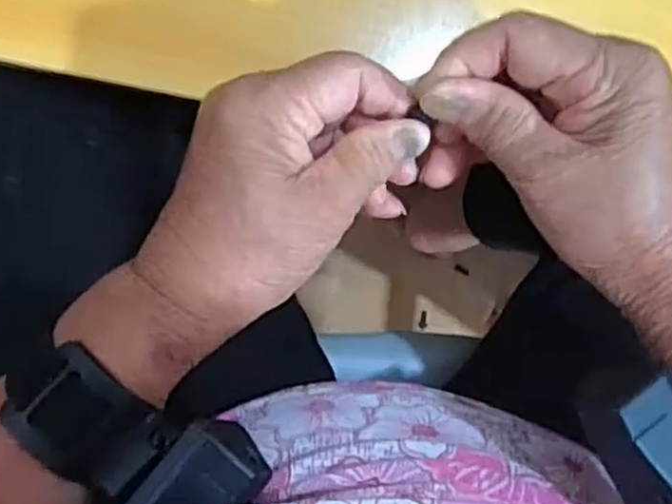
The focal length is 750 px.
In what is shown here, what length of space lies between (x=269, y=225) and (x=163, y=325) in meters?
0.051

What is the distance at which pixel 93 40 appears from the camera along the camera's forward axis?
1.066 feet

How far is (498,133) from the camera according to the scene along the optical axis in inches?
10.76

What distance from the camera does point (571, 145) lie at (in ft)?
0.862

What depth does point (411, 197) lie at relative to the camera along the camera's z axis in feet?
2.703

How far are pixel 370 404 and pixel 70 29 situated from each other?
0.695ft

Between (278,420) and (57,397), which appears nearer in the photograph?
(57,397)

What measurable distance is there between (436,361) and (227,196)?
9.76 inches

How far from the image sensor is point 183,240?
267 millimetres

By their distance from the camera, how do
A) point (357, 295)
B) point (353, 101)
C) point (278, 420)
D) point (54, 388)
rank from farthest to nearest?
point (357, 295), point (278, 420), point (353, 101), point (54, 388)

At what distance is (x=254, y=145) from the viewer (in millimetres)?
261

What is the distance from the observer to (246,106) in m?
0.266

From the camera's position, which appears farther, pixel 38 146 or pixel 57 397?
pixel 38 146

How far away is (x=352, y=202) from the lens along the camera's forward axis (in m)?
0.278

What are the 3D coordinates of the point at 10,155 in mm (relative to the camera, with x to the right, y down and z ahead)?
(-155, -46, 355)

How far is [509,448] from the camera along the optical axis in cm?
32.1

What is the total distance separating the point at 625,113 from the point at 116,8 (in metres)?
0.217

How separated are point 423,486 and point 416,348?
0.651 ft

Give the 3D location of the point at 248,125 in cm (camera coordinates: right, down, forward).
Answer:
(-3.1, -4.5, 26.2)

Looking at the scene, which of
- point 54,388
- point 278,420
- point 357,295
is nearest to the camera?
point 54,388

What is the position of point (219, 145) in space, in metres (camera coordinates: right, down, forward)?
(-0.042, -0.038, 0.265)

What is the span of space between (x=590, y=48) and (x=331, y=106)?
94 millimetres
